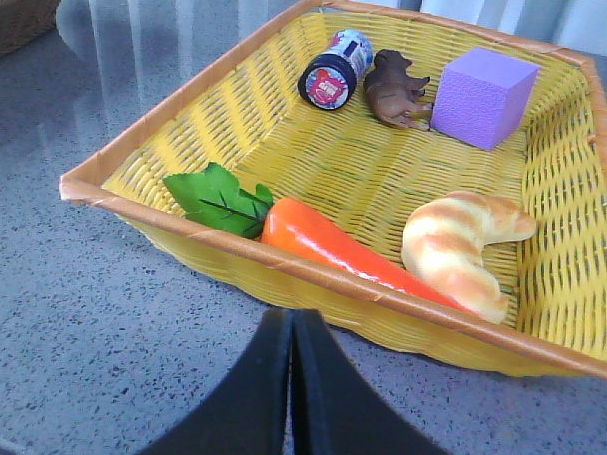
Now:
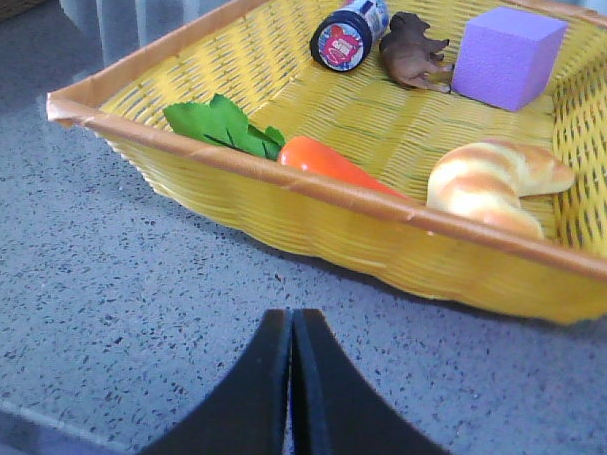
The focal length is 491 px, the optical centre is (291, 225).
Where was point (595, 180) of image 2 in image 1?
[553, 232]
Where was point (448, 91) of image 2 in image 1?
[428, 129]
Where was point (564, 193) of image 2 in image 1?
[526, 241]
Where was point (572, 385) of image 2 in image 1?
[520, 429]
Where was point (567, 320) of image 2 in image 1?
[516, 375]
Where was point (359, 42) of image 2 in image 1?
[344, 85]
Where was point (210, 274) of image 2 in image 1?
[205, 324]
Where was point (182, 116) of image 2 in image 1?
[180, 185]
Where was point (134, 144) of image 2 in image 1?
[138, 222]
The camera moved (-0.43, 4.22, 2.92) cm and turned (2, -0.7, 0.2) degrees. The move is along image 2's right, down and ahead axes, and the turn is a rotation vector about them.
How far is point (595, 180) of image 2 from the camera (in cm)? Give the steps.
Match in image 1: (553, 232)
Lens distortion: small
Without the rotation = (553, 232) rotated by (-2, 0.7, -0.2) degrees = (561, 248)
Shift in y = 248 - 180 = 68 px
Pixels from centre = 248 - 225 = 23 px
Depth = (focal length * move down - pixels from centre * move ahead) / shift = (491 * 4.22 - 23 * 2.92) / 68 = (2072.02 - 67.16) / 68 = 2004.86 / 68 = 29.5 cm
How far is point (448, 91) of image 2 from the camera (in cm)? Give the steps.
Match in image 1: (428, 129)
Lens distortion: small
Without the rotation = (428, 129) rotated by (-2, 0.7, -0.2) degrees = (433, 146)
Shift in y = 146 - 91 = 55 px
Pixels from centre = 146 - 225 = -79 px
Depth = (focal length * move down - pixels from centre * move ahead) / shift = (491 * 4.22 - (-79) * 2.92) / 55 = (2072.02 - (-230.68)) / 55 = 2302.7 / 55 = 41.9 cm
